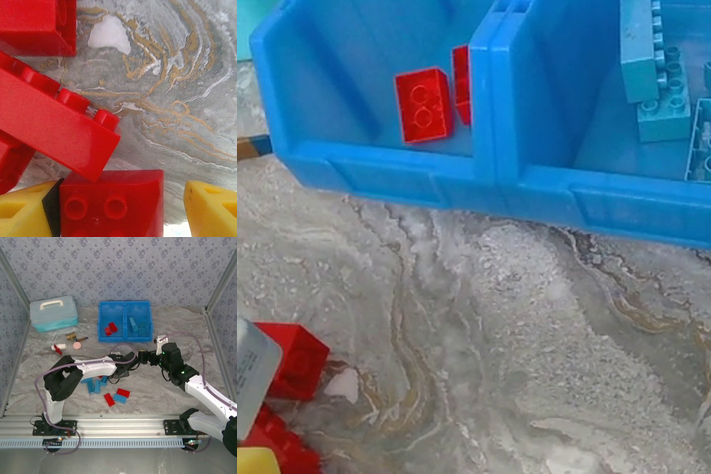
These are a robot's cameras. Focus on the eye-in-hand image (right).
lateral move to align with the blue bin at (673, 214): 0.06 metres right
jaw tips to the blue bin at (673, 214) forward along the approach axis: 0.19 metres
